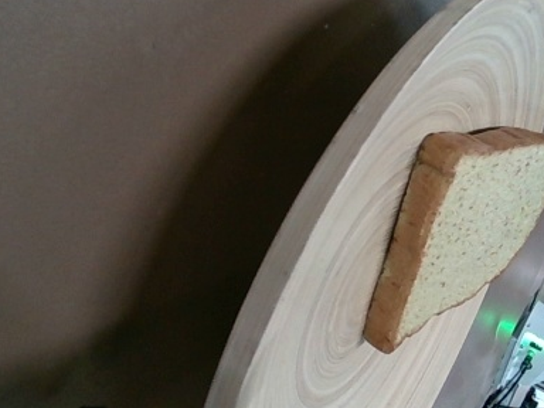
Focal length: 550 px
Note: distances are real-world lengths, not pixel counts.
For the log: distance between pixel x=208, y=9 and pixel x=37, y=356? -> 93mm
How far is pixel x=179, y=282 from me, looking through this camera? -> 167mm
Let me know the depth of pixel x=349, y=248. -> 227mm
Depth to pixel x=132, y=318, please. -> 156mm
